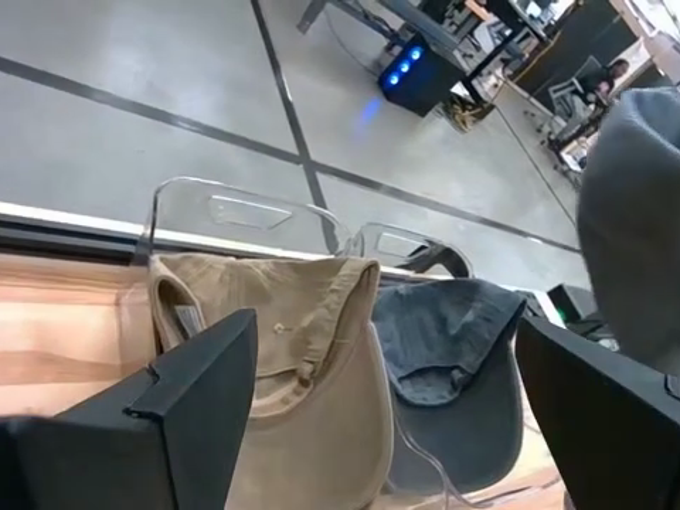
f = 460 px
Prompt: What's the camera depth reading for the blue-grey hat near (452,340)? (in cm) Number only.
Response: 48.2

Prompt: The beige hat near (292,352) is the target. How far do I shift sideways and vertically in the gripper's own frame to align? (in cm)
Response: 7.0 to the left, 14.8 down

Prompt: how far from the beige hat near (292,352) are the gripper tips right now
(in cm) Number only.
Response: 28.7

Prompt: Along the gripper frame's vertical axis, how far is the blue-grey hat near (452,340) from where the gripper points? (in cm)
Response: 18.9 down

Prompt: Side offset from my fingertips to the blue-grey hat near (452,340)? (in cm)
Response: 8.2 to the right

